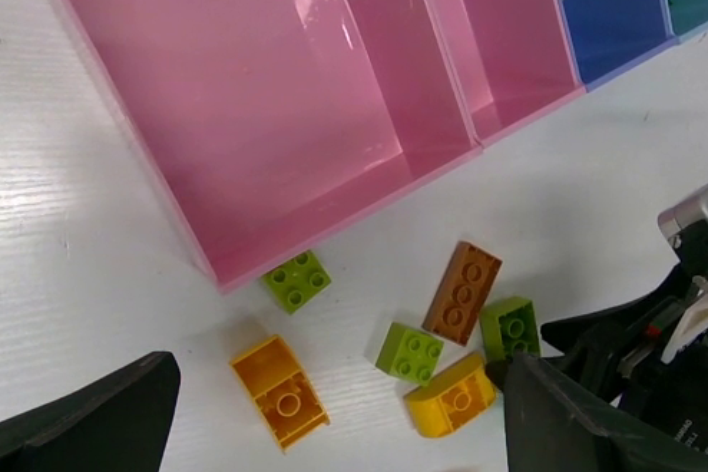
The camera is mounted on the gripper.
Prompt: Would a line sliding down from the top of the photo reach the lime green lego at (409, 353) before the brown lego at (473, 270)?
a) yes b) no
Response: b) no

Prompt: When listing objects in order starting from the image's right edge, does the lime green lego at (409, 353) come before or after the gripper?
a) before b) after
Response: a) before

